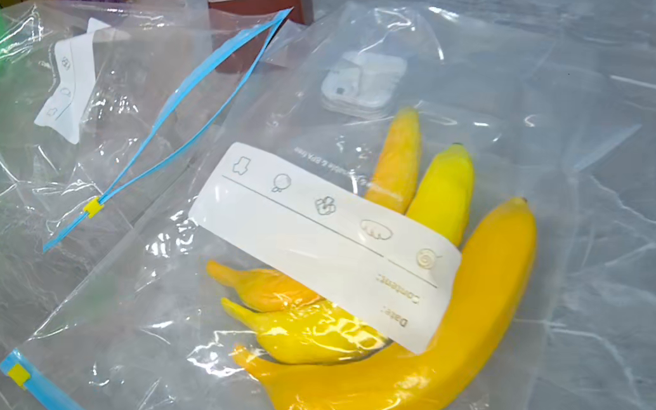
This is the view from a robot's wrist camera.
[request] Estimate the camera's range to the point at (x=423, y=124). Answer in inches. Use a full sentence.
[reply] The point at (x=423, y=124) is at a depth of 14.7 in.
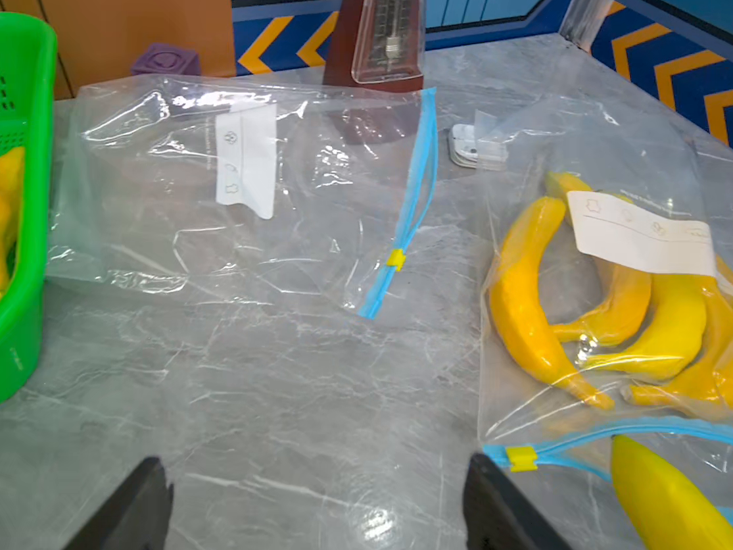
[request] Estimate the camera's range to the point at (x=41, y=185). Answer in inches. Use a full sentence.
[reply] The point at (x=41, y=185) is at a depth of 9.8 in.
